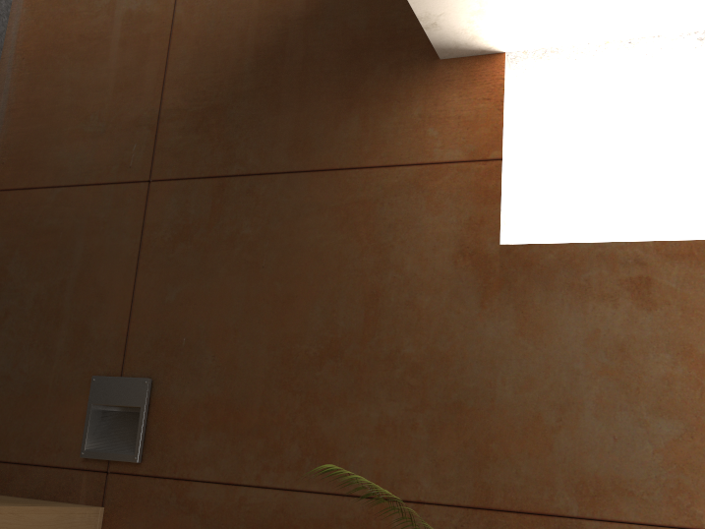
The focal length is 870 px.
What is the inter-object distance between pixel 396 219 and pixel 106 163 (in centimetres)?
112

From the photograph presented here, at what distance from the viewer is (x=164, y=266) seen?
2851mm

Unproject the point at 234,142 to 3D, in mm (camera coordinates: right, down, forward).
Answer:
(-394, -409, 2883)

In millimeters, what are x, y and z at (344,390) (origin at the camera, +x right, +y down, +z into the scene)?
(-24, 363, 2529)

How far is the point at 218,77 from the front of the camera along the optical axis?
297cm

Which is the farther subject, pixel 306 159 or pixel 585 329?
pixel 306 159

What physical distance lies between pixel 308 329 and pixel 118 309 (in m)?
0.70

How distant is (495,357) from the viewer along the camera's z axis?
7.88ft

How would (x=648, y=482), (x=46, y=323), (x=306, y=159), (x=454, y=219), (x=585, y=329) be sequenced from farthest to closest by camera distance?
1. (x=46, y=323)
2. (x=306, y=159)
3. (x=454, y=219)
4. (x=585, y=329)
5. (x=648, y=482)

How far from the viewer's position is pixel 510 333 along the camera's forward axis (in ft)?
7.89

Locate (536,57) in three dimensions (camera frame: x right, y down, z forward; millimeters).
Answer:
(554, -625, 2644)

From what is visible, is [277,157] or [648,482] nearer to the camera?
[648,482]

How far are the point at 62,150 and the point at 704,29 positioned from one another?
2.16m

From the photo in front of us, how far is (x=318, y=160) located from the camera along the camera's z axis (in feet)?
9.03

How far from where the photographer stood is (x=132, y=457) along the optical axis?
2691 mm

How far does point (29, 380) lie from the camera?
2.92 m

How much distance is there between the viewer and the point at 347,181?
270 cm

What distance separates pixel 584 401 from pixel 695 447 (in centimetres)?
28

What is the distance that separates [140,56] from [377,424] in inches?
63.4

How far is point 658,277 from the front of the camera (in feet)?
7.58

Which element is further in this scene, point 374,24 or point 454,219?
point 374,24

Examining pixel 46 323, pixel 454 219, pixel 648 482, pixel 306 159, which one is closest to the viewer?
pixel 648 482

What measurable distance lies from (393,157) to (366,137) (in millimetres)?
121
